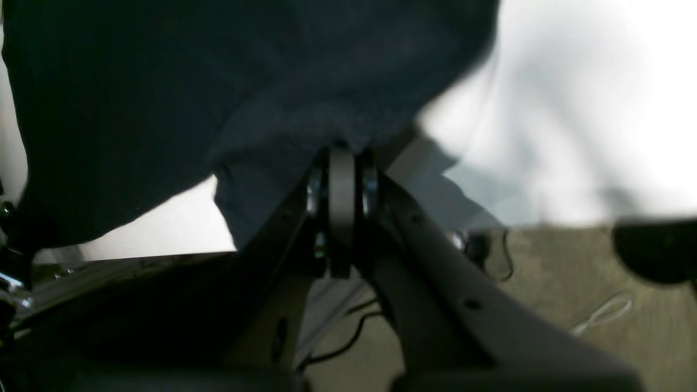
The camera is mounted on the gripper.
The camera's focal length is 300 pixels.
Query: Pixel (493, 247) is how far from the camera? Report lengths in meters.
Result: ~0.879 meters
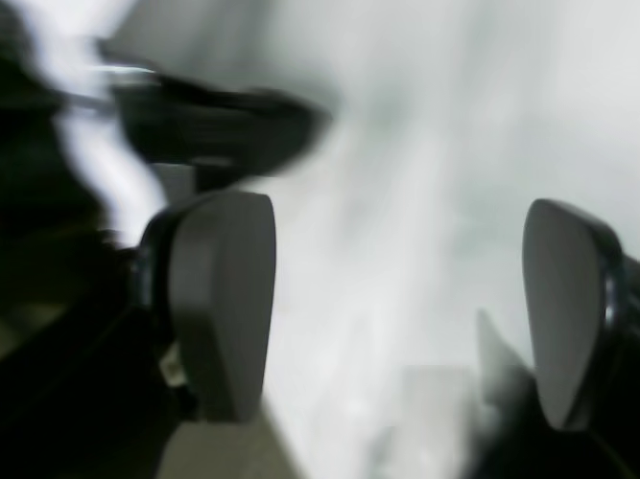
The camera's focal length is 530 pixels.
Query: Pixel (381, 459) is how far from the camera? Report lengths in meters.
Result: ~0.304 meters
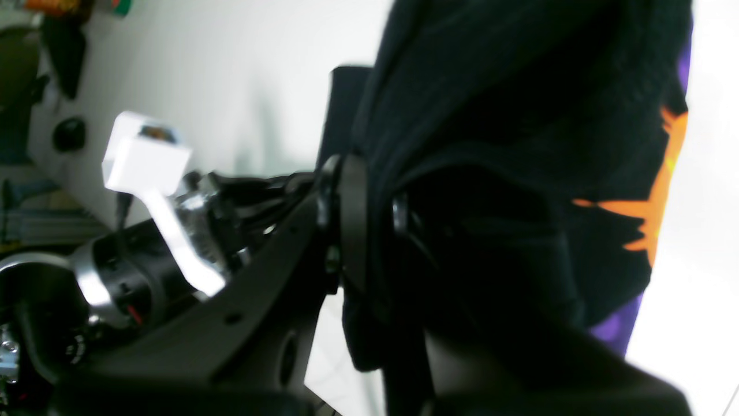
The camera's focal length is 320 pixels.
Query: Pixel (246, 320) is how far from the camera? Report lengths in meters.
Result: ~0.057 meters
